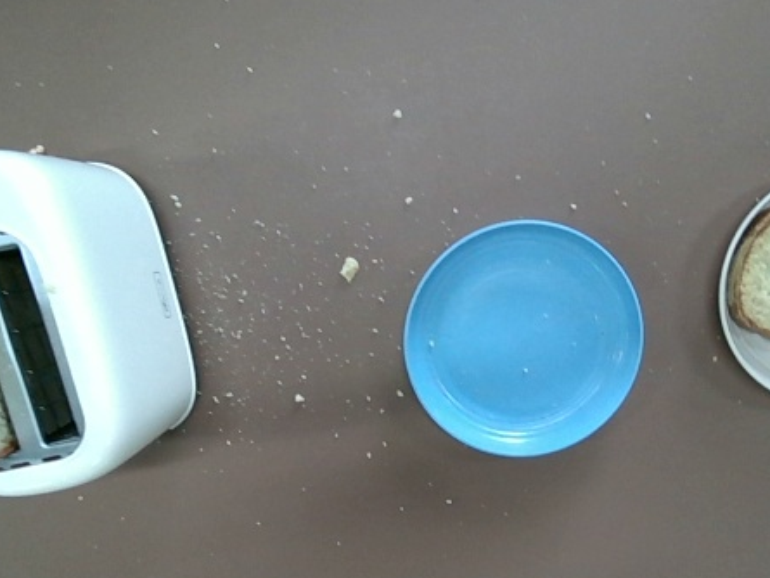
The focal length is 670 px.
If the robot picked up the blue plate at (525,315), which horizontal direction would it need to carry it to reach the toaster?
left
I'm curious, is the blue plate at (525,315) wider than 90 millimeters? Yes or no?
yes
